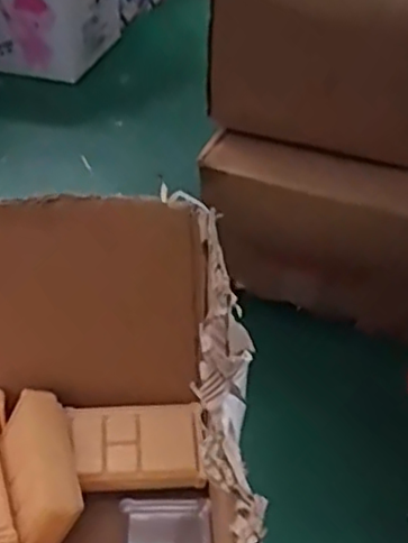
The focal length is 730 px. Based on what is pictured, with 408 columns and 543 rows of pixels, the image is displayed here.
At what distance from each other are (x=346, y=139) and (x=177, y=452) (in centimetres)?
76.9

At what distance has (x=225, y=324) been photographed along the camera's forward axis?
49.8 centimetres

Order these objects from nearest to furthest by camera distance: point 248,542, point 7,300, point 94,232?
point 248,542 < point 94,232 < point 7,300

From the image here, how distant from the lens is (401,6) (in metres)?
1.11

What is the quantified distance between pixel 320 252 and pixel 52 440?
72.8cm

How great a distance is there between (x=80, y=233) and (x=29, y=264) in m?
0.07

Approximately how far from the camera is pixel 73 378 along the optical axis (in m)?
0.78

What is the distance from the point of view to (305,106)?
4.174 ft

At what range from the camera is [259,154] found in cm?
135.6

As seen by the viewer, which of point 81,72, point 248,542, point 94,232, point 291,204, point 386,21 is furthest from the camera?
point 81,72

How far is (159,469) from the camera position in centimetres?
69.4

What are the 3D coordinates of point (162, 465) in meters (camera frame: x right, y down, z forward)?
(-0.040, 0.188, 0.696)

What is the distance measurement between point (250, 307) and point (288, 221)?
0.633 ft

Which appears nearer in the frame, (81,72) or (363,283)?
(363,283)

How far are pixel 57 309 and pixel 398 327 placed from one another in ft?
2.54

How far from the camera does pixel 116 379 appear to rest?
0.78 m

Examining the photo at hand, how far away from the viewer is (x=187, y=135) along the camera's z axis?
72.79 inches

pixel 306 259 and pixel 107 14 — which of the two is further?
pixel 107 14

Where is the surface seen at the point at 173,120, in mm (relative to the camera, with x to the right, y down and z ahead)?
(-78, -379, 1852)

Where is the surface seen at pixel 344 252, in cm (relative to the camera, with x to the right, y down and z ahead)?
(24.4, -3.1, 129.5)

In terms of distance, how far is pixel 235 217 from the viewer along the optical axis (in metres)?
1.28

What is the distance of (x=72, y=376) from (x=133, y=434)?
0.376ft

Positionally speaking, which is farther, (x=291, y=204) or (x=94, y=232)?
(x=291, y=204)
